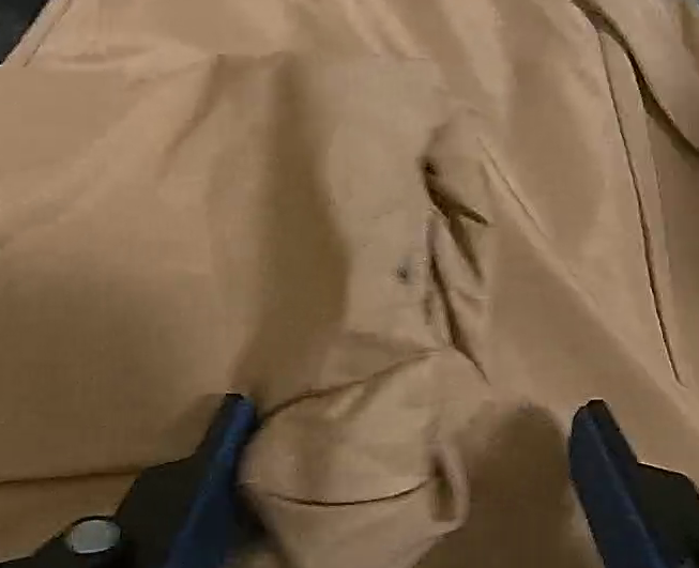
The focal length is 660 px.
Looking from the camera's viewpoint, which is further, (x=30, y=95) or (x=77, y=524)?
(x=30, y=95)

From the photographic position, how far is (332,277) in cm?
12.7

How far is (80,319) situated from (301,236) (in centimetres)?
4.8

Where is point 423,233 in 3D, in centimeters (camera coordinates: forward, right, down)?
(13.7, 1.5, -1.0)

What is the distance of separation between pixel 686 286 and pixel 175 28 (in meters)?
0.150

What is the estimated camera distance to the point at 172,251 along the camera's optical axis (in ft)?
0.437

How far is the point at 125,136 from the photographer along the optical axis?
141mm

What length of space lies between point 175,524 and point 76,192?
83mm

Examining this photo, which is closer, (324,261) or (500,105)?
(324,261)

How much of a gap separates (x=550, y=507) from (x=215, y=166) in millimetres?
99

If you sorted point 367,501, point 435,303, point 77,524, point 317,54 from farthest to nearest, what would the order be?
point 317,54 > point 435,303 > point 367,501 > point 77,524

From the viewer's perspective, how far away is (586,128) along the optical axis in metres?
0.157

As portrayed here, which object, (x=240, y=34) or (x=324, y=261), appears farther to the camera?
(x=240, y=34)

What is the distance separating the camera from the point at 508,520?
118mm

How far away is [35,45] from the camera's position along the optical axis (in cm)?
15.5

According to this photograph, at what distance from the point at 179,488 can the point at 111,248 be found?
2.44 inches

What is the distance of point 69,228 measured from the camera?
0.429 ft

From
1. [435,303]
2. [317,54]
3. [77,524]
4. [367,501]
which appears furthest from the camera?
[317,54]

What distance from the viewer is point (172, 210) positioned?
137mm

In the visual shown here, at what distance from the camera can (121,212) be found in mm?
134

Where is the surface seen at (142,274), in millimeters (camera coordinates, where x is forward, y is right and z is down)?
(130, -42, -2)

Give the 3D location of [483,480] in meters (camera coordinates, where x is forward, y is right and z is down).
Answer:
(0.121, 0.025, 0.038)

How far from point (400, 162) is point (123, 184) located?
6.1 centimetres
